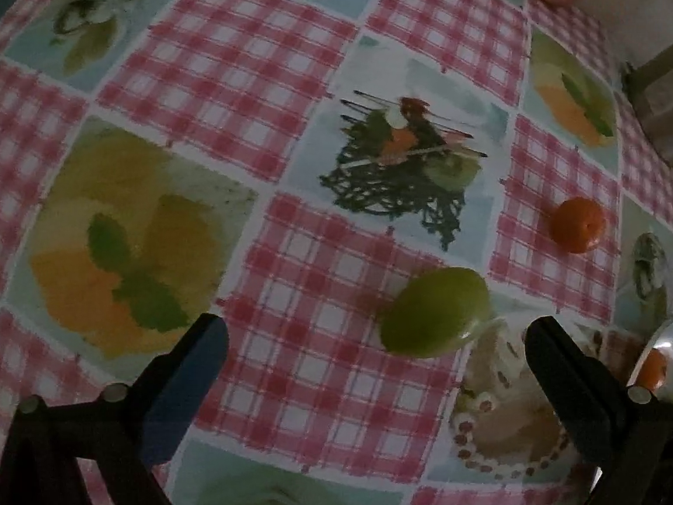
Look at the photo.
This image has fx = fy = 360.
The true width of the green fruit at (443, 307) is 5.1 cm.
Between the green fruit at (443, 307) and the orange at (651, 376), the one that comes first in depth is the green fruit.
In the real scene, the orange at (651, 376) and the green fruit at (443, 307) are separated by 19.9 cm, point to point.
